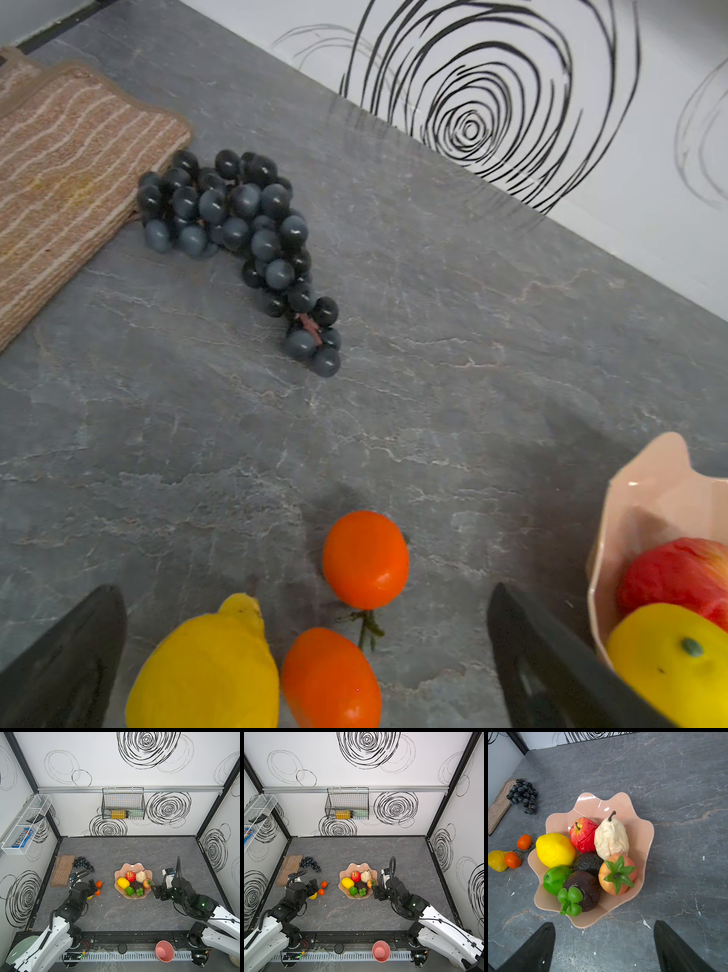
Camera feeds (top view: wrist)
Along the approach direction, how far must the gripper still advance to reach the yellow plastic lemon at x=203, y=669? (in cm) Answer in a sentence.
Depth-wise, along the approach, the yellow plastic lemon at x=203, y=669 lies in front of the fingers by 2.4 cm.
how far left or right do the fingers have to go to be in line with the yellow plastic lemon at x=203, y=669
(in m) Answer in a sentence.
Lining my fingers up with the yellow plastic lemon at x=203, y=669 takes a sideways move of 0.036 m left.
